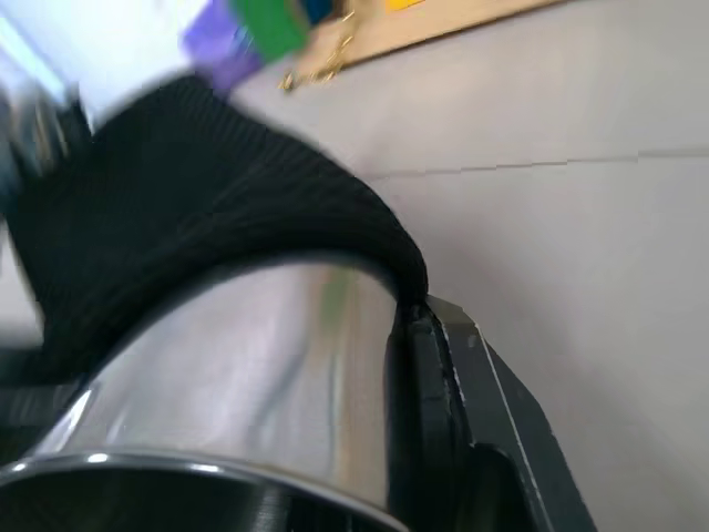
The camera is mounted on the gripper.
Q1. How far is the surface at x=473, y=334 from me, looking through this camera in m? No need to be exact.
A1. The camera is separated from the surface at x=473, y=334 by 0.07 m.

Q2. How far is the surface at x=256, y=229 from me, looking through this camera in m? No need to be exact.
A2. The camera is separated from the surface at x=256, y=229 by 0.07 m.

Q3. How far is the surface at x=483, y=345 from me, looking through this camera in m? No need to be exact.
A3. The camera is separated from the surface at x=483, y=345 by 0.07 m.

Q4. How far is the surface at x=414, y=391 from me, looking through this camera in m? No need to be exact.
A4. The camera is separated from the surface at x=414, y=391 by 0.07 m.

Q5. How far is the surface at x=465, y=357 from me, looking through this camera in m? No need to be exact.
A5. The camera is separated from the surface at x=465, y=357 by 0.07 m.

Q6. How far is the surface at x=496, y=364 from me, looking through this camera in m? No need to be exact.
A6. The camera is separated from the surface at x=496, y=364 by 0.07 m.

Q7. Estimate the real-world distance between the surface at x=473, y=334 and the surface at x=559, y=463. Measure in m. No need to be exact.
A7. The actual distance between the surface at x=473, y=334 and the surface at x=559, y=463 is close to 0.02 m.

